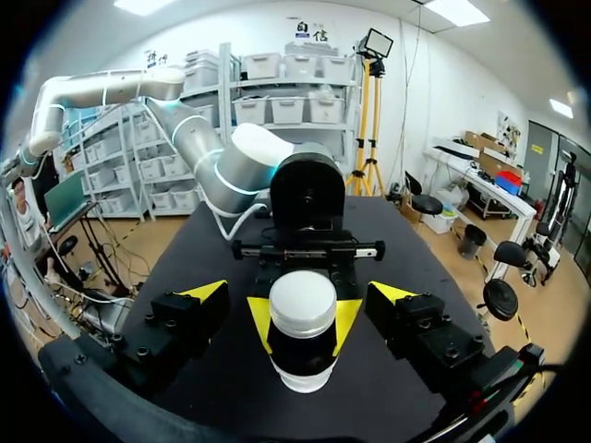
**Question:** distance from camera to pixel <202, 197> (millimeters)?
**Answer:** 1812 millimeters

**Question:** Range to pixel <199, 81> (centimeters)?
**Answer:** 123.4 centimeters

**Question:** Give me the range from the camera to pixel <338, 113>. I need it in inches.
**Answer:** 57.8 inches

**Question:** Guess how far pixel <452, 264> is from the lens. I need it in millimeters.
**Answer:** 1342 millimeters

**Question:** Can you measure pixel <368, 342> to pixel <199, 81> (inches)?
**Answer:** 77.6 inches

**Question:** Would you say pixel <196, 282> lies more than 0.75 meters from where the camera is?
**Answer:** Nope

